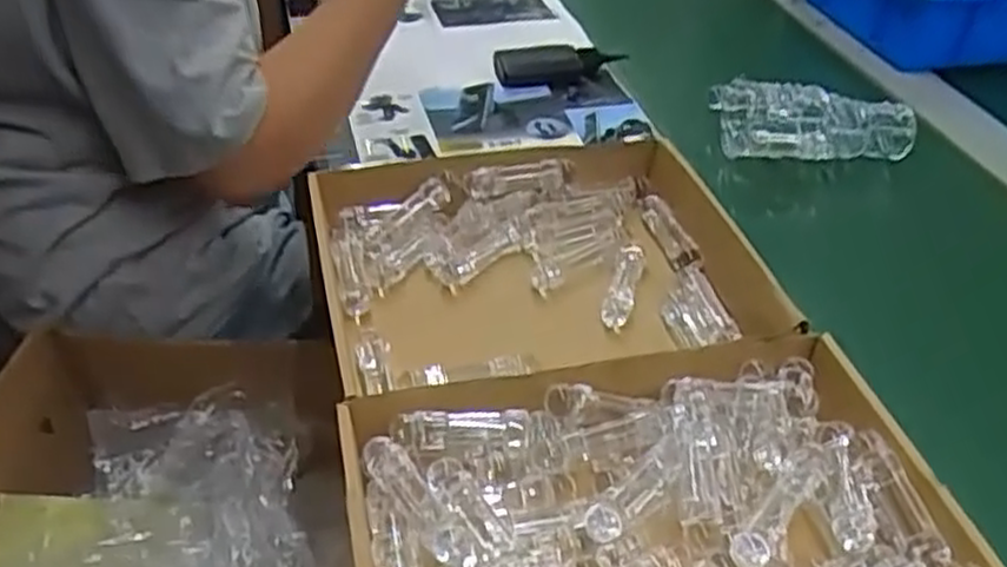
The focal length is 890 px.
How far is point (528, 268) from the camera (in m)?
0.632
